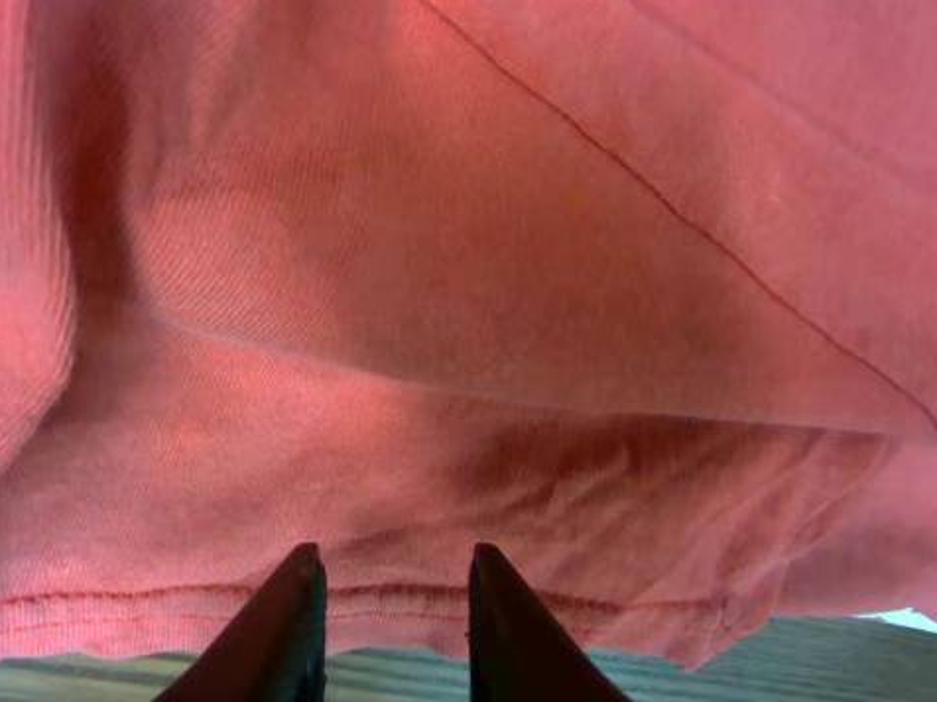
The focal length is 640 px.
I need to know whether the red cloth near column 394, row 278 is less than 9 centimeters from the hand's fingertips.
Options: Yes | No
Yes
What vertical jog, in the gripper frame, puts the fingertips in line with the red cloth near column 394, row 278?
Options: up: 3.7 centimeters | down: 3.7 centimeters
up: 3.7 centimeters
